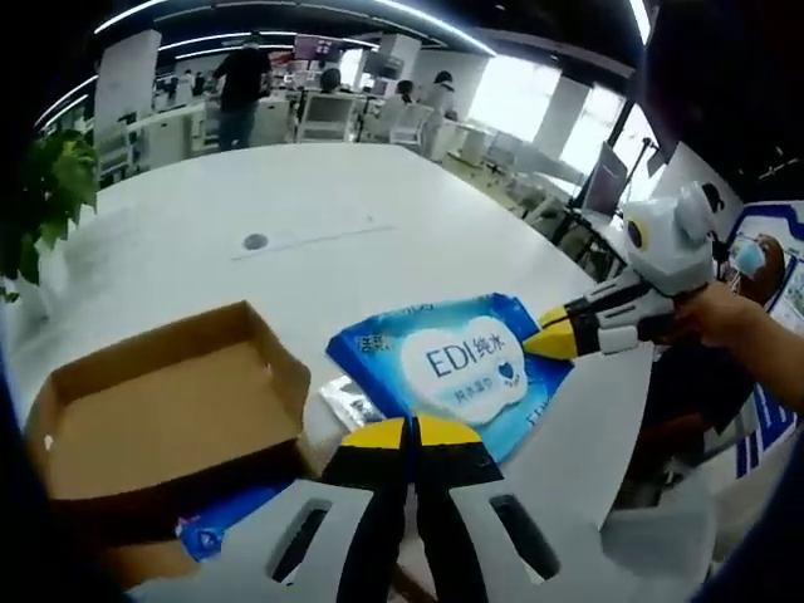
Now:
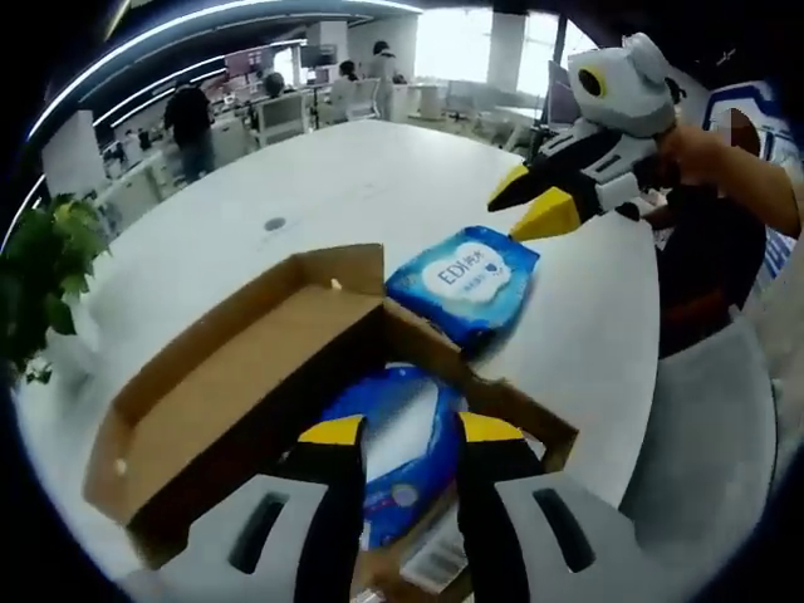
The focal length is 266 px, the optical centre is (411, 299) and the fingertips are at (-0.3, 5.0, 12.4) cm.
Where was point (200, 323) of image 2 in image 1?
[147, 337]
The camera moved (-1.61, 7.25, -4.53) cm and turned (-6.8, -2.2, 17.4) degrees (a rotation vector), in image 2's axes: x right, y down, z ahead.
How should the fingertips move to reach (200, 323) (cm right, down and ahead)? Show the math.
Same point in image 1: (147, 337)
Lens distortion: too large to triangulate
Depth: about 20.7 cm
Right of the camera: about -21.6 cm
Down from the camera: about 2.4 cm
From the fingertips = (right, down, depth) - fingertips = (-21.6, 2.4, 20.7) - (-0.3, 5.0, 12.4) = (-21.3, -2.6, 8.3) cm
Between the fingers? no
